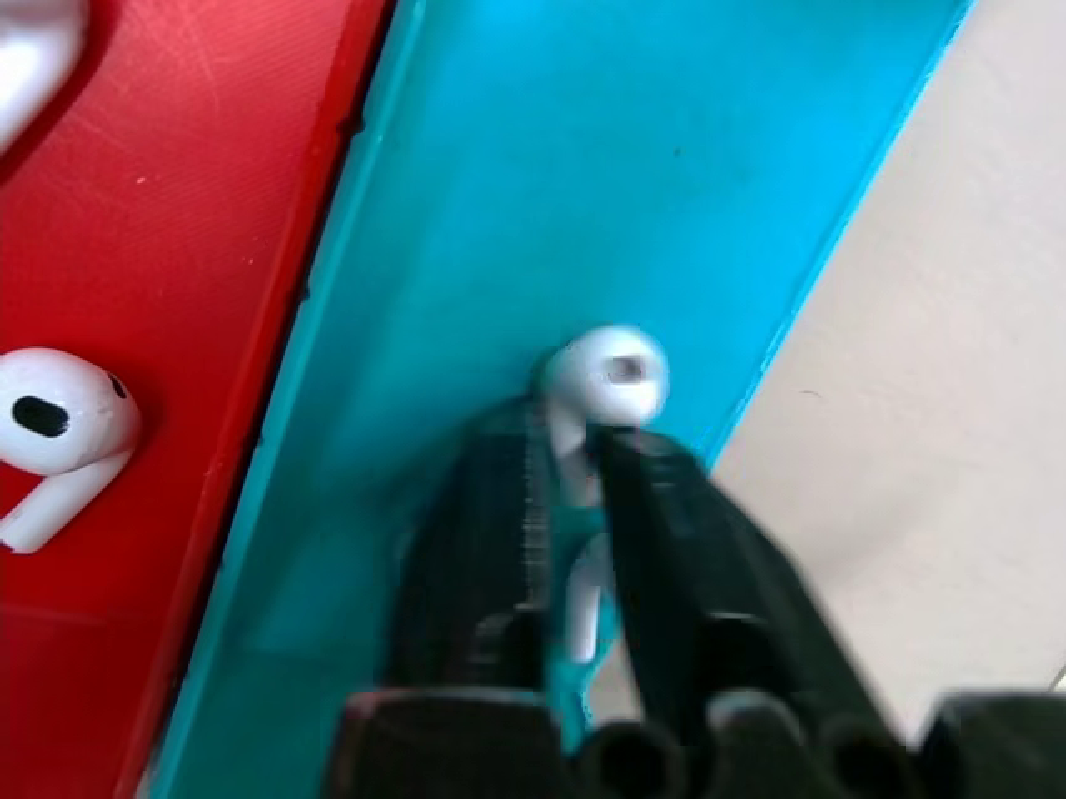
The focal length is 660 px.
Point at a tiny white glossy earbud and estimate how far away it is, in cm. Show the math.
Location: (608, 378)
Edge pixels: (555, 458), (640, 333)
Size in the image = √((640 − 555)² + (458 − 333)²) = 151 px
True size ≈ 2.3 cm
Depth = focal length × true size ÷ size in the image = 660 × 2.3 ÷ 151 = 10.1 cm
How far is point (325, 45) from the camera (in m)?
0.075
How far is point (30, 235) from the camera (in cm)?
7.6
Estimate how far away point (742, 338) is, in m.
0.107
